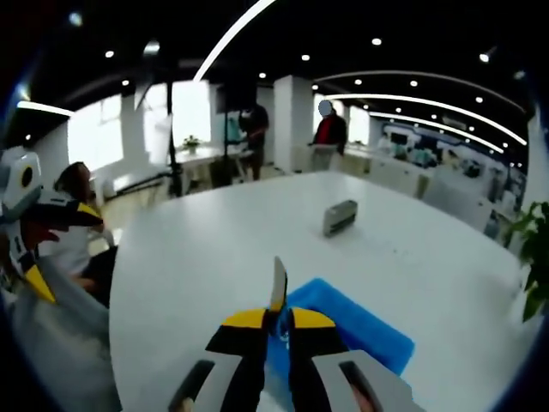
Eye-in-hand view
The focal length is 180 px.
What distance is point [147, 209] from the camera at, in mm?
Approx. 582mm
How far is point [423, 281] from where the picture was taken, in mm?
Approx. 271mm
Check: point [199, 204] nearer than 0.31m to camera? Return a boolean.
False
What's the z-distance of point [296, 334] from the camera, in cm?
Approx. 7.2cm
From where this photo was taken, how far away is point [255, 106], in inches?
Approx. 58.6in
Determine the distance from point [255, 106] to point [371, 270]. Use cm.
Approx. 170.4cm
